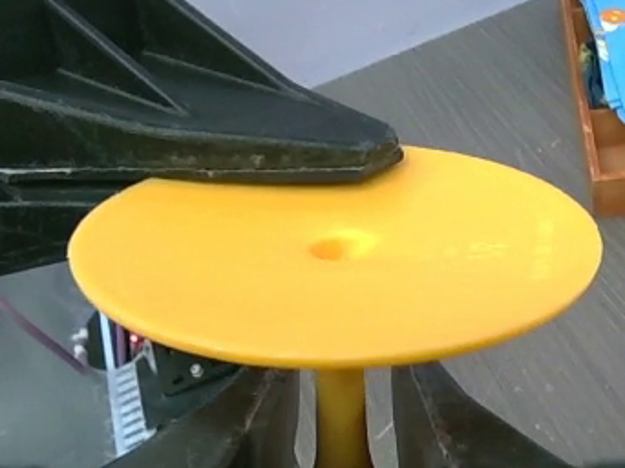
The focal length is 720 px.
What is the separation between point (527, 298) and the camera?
0.313ft

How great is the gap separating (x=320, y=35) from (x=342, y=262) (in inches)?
31.94

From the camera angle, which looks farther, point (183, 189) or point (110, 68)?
point (110, 68)

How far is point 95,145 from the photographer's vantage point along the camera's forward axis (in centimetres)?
12.4

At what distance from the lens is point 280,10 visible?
846mm

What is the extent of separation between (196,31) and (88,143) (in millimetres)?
45

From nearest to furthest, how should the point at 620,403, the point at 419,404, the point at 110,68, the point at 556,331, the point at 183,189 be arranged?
1. the point at 419,404
2. the point at 183,189
3. the point at 110,68
4. the point at 620,403
5. the point at 556,331

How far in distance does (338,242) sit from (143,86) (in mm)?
54

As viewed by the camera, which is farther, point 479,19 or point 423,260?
point 479,19

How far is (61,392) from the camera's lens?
0.65 meters

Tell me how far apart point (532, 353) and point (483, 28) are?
0.46 m

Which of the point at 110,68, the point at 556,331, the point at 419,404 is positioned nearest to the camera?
the point at 419,404

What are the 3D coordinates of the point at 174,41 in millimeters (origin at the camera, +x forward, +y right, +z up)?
(162, -30, 42)

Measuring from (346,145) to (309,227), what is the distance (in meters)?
0.02

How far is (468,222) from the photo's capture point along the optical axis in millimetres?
114

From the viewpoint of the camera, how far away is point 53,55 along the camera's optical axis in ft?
0.51

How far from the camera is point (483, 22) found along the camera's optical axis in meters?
0.86

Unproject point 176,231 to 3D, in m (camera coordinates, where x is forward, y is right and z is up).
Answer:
(0.112, -0.021, 0.000)

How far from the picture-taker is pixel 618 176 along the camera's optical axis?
0.58 meters

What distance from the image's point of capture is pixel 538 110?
73.1 cm

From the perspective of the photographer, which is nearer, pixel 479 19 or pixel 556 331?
pixel 556 331

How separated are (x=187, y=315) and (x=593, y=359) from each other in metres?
0.50

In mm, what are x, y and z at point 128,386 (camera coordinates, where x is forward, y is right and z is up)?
(635, -161, -135)
